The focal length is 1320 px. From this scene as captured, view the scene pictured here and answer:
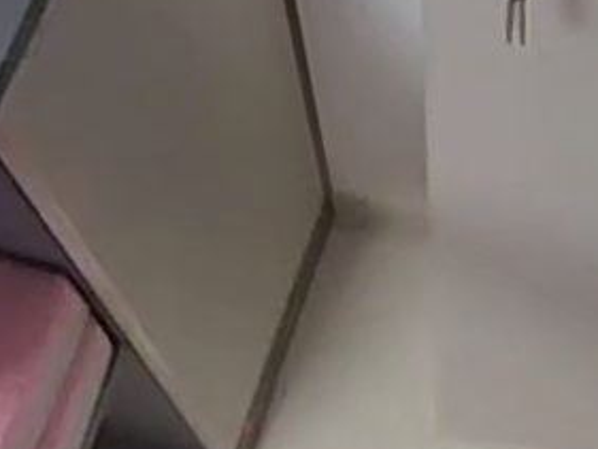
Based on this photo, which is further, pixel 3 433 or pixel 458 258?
pixel 458 258

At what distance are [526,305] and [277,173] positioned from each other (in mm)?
279

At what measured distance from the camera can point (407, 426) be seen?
4.419 ft

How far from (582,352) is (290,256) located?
30.2 centimetres

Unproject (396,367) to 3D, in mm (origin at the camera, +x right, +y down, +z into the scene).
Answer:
(100, 145, 1340)

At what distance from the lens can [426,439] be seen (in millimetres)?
1345

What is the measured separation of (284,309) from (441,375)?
0.172 metres

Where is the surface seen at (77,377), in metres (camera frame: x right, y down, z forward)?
(-0.144, 0.101, 0.894)

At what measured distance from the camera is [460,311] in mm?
1305

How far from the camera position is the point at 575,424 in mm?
1323

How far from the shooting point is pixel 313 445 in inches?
53.44

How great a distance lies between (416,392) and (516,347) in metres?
0.117

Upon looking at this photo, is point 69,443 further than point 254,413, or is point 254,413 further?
point 254,413

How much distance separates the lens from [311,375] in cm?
135.6

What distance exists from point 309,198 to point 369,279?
0.347 feet

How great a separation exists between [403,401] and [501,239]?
8.67 inches

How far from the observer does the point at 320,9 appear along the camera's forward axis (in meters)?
1.125

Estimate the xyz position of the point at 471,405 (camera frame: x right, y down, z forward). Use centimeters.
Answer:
(17.5, 18.5, 133.1)

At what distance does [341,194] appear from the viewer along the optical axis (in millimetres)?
1318

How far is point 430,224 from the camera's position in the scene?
1277mm
